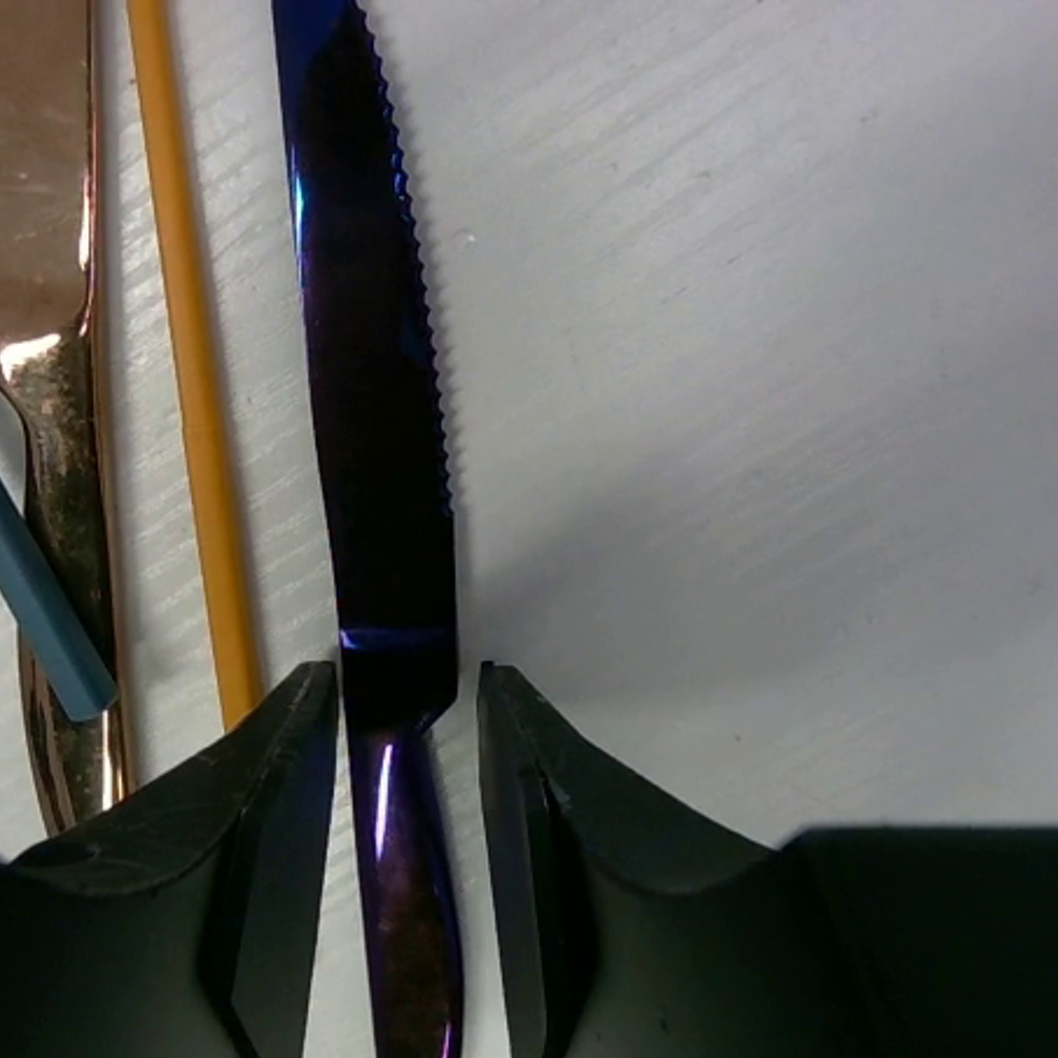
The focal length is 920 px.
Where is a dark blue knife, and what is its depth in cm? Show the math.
Pixel: (372, 372)
Edges: (332, 563), (453, 550)
Apparent span = √((453 − 332)² + (563 − 550)²) = 122 px
True span ≈ 1.8 cm
Distance = focal length × true span ÷ apparent span = 920 × 1.8 ÷ 122 = 13.6 cm
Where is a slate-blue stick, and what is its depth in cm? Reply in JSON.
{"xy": [80, 678], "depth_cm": 14.0}
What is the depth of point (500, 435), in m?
0.136
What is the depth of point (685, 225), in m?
0.124
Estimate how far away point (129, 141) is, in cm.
12.7
